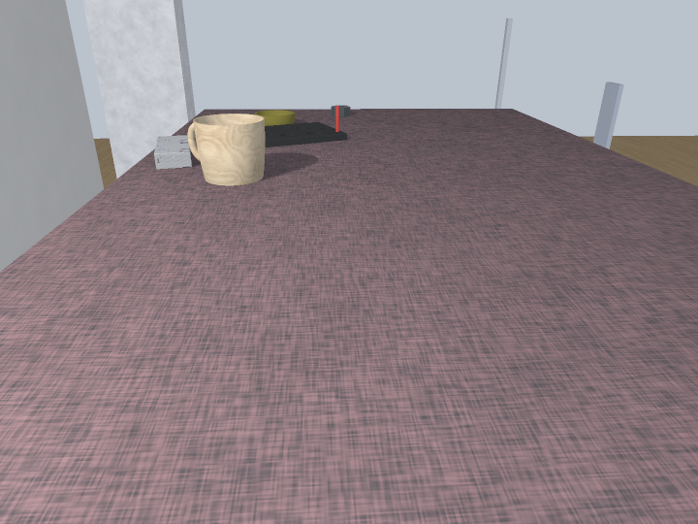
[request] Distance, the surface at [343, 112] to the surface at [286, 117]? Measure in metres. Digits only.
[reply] 0.188
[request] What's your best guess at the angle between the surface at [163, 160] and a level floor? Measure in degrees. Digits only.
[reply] 90
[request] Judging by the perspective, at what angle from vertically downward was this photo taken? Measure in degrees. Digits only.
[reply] 65
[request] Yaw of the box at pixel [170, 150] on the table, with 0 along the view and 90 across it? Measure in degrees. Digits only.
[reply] 17
